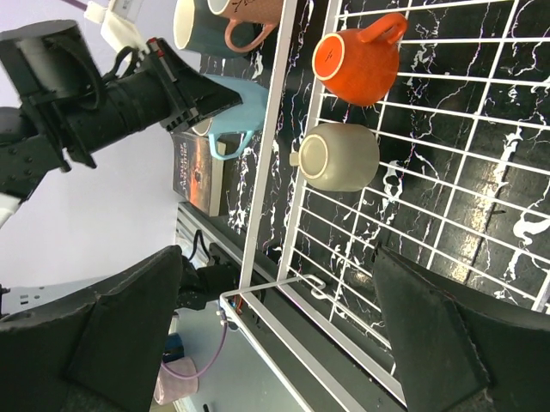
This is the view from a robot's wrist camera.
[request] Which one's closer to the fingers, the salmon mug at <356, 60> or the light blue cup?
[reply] The salmon mug
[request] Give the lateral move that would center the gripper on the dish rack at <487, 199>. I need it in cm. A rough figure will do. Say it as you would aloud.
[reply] Seventeen centimetres right
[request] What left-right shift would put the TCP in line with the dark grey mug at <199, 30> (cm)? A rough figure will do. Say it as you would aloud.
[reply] Eleven centimetres left
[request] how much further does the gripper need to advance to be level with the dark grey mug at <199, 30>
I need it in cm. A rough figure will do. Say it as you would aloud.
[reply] Forty-two centimetres
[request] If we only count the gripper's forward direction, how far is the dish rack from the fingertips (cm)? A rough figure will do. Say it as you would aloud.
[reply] Ten centimetres
